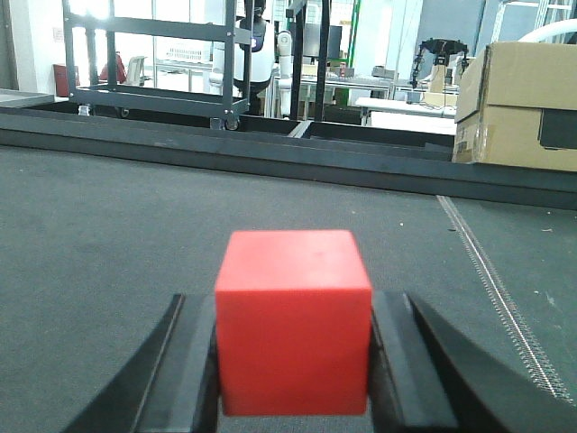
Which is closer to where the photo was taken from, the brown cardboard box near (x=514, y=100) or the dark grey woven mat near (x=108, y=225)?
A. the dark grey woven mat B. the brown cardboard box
A
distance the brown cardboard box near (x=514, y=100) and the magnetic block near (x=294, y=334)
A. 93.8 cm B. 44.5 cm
A
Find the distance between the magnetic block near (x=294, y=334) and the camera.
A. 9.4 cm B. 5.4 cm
A
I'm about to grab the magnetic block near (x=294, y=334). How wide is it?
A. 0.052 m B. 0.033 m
B
